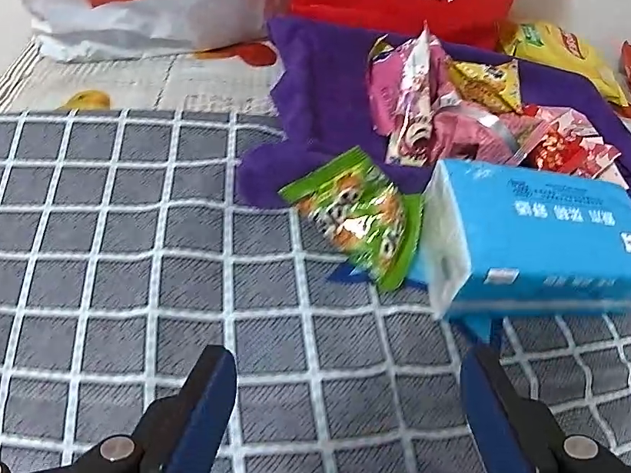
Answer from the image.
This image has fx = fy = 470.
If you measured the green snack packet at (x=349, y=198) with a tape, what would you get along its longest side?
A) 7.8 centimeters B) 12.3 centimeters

A)

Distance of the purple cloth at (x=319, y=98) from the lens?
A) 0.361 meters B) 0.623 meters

A)

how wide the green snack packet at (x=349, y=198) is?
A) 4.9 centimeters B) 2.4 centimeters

A)

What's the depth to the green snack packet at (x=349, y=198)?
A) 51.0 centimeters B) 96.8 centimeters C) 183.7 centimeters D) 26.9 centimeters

D)

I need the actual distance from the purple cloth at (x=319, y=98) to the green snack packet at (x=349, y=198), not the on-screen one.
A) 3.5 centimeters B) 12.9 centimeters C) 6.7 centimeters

B)

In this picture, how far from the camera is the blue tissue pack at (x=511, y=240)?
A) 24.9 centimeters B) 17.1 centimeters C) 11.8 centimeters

A)

